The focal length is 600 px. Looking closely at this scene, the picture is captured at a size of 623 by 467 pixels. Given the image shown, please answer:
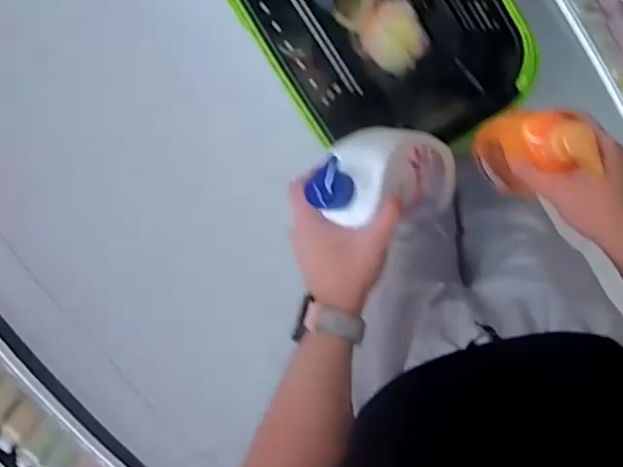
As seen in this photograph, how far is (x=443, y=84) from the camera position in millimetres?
1202

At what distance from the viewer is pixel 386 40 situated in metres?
1.106

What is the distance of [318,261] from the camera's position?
0.547 meters

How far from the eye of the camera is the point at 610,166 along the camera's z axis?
479 millimetres

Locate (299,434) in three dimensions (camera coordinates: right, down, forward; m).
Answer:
(-0.012, 0.163, 0.464)

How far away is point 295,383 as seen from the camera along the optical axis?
1.589ft

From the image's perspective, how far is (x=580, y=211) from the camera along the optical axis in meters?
0.488

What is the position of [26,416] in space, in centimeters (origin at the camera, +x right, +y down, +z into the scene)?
(-79.8, 53.7, 149.0)

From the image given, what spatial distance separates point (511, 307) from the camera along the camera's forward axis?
63.4 centimetres

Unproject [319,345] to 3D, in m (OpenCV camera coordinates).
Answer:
(0.006, 0.095, 0.503)

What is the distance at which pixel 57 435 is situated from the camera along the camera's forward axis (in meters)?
1.522

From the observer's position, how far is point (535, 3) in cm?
114.6
